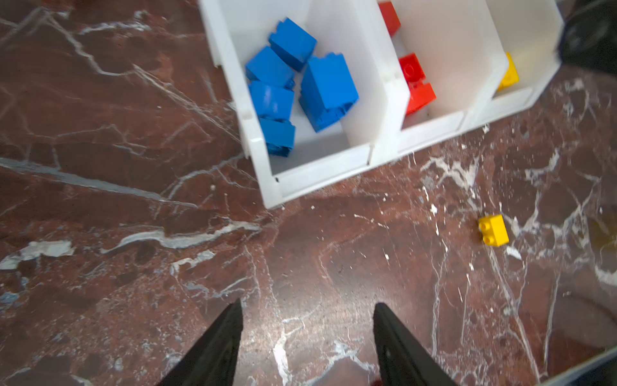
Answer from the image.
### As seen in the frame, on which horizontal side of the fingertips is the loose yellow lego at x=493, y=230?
Right.

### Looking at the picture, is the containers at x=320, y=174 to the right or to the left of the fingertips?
Right.

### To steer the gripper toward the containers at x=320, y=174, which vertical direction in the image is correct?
Up.

